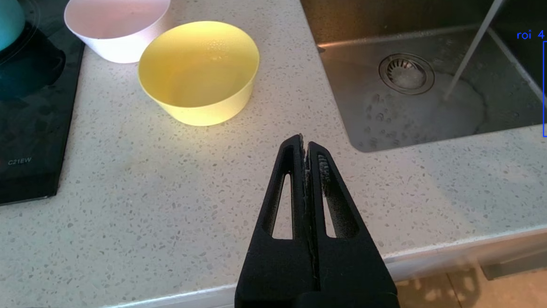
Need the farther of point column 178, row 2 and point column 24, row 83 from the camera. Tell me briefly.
Point column 178, row 2 is the more distant one.

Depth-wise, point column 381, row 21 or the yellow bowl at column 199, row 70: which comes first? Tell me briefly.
The yellow bowl at column 199, row 70 is in front.

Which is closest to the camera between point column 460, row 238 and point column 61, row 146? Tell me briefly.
It looks like point column 460, row 238 is nearer.

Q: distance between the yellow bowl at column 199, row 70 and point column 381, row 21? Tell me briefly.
About 51.1 cm, straight-line.

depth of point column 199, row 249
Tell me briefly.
25.6 cm from the camera.

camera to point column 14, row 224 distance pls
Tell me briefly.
Close to 26.8 cm.

